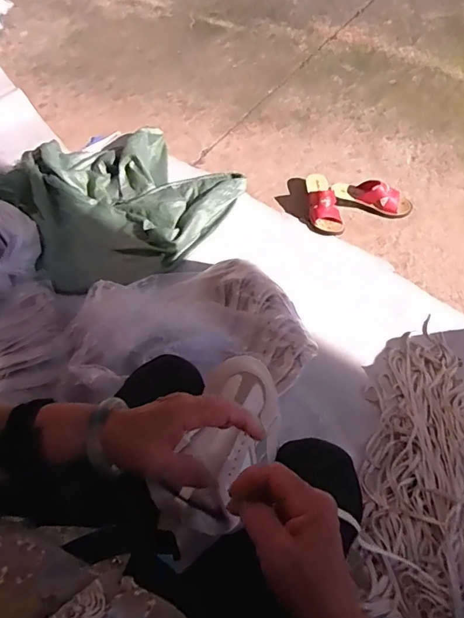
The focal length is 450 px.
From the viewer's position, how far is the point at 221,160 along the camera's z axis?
146.1cm

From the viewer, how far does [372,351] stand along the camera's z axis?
107.5cm

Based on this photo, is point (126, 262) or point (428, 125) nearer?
point (126, 262)

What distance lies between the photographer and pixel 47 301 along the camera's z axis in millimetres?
1041

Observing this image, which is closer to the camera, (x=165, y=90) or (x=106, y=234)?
(x=106, y=234)

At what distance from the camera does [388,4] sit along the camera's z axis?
2069 mm

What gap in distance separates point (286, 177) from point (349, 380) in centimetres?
70.0

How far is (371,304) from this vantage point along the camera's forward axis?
1.159 m

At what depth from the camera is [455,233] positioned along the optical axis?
1299 mm

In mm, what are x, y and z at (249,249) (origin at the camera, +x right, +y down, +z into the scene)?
(50, -165, 1260)

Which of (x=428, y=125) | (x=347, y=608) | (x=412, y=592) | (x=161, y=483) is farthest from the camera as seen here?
(x=428, y=125)

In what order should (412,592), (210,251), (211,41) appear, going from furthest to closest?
(211,41), (210,251), (412,592)

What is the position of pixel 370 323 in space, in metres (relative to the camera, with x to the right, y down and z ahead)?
(0.345, 0.037, 1.125)

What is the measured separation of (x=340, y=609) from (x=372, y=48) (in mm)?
2059

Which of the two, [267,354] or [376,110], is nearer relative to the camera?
[267,354]

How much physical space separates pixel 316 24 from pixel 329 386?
5.486 feet

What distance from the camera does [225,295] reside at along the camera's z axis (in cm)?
100.2

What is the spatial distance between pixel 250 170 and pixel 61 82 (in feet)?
2.941

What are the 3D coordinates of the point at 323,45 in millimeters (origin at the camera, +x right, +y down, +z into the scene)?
(373, -1075, 1848)

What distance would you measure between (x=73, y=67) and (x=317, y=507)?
6.525ft

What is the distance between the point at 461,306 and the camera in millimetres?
1157

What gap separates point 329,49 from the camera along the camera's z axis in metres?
1.834

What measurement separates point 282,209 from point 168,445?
107.3 centimetres
